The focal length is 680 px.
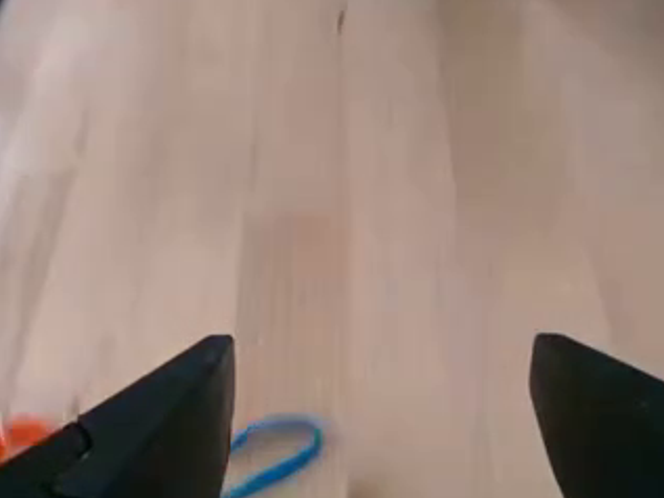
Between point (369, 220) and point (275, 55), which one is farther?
point (275, 55)

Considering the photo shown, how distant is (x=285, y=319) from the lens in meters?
0.272

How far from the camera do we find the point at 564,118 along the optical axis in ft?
0.973

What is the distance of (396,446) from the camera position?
236 millimetres

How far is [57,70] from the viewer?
0.394m

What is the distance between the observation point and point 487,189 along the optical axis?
0.285 meters

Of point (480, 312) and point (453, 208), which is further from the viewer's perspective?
point (453, 208)

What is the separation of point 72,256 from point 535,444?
21.6 centimetres

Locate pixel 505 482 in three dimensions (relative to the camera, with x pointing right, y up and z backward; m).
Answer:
(0.057, -0.076, -0.222)

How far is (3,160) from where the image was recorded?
1.187 feet

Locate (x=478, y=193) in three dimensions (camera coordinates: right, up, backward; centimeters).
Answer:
(6.1, 2.3, -28.5)

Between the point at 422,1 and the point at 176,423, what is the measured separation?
0.326 meters

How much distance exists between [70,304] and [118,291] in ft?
0.075

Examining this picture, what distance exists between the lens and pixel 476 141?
11.83 inches

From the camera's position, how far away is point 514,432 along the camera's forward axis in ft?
0.755

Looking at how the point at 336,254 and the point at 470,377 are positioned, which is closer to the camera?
the point at 470,377

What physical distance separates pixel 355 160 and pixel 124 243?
112 mm
